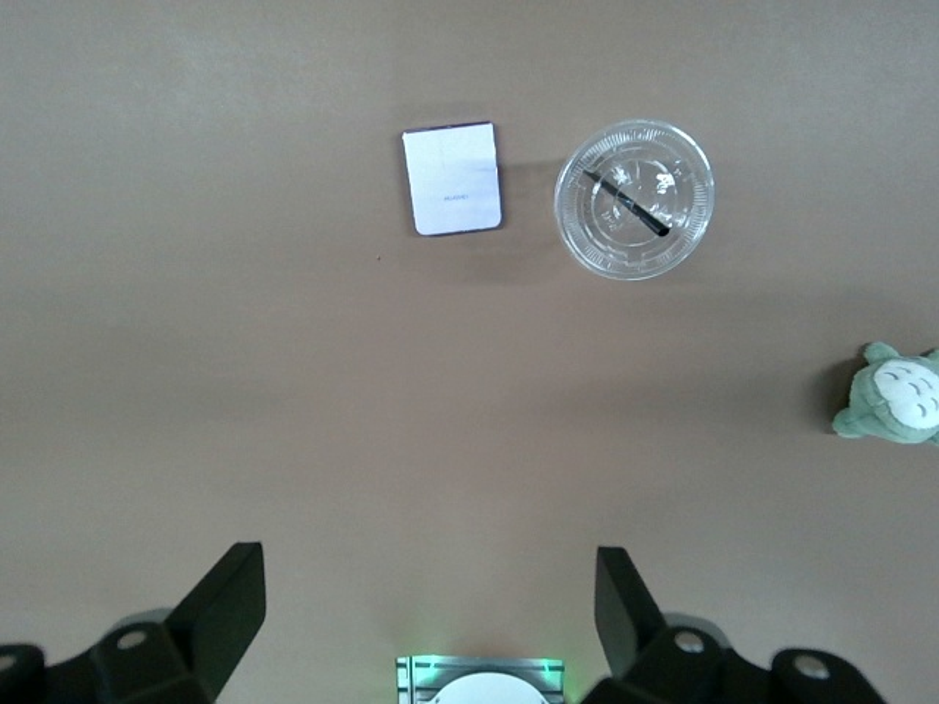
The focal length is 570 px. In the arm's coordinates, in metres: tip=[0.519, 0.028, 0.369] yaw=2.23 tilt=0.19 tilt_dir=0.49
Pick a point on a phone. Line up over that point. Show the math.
Phone: pixel (452, 179)
Going straight down, the gripper lands at: (469, 299)
Offset right in the image ≈ -0.012 m
Offset up in the image ≈ 0.105 m
Image right, in the arm's axes = (cos(yaw), sin(yaw)) = (cos(2.23), sin(2.23)) = (-0.612, 0.790)
Image up, in the arm's axes = (-sin(yaw), cos(yaw)) = (-0.790, -0.612)
Move = offset right × image right + offset up × image up = -0.012 × (-0.612, 0.790) + 0.105 × (-0.790, -0.612) = (-0.076, -0.074) m
Goal = tip + move = (0.519, 0.028) + (-0.076, -0.074) = (0.443, -0.046) m
Distance to move = √((-0.076)² + (-0.074)²) = 0.106 m
Lined up before the move (within 0.02 m)? 0.106 ≥ 0.02, so no
